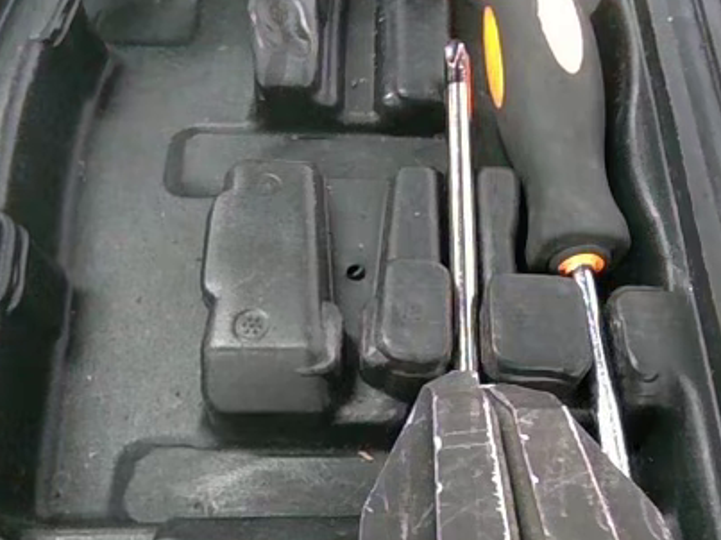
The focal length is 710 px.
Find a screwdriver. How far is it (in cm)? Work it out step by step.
Pixel: (539, 43)
Edges: (528, 222), (616, 207)
Size in the image = sqrt((616 - 528)**2 + (222 - 207)**2) = 89 px
True size ~ 1.6 cm
Distance from the camera = focal length * true size / size in the image = 710 * 1.6 / 89 = 12.8 cm
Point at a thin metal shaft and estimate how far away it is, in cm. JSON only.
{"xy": [464, 233], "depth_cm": 12.4}
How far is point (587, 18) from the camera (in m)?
0.148
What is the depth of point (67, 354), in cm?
12.4
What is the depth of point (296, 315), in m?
0.112
